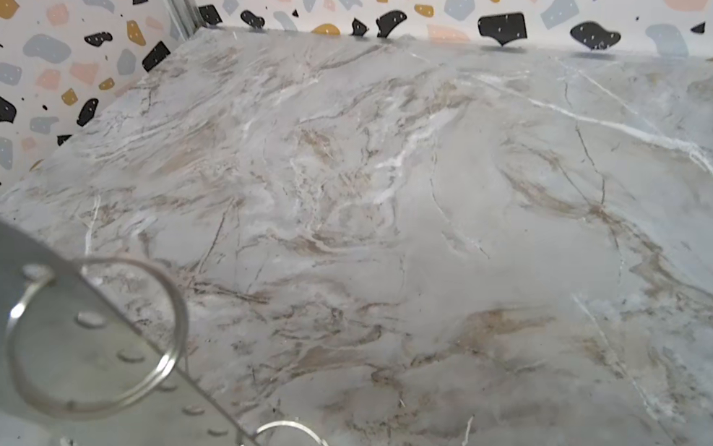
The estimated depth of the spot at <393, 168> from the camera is 46.6 cm.
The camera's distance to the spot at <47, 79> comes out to 68.0 cm.
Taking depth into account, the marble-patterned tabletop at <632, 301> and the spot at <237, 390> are 27.4 cm apart.
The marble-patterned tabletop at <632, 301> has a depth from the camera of 32.4 cm.
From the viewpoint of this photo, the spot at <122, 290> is 43.3 cm away.
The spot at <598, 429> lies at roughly 27.7 cm from the camera.
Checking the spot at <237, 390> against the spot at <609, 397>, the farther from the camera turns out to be the spot at <237, 390>.
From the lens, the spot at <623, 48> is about 53.5 cm away.
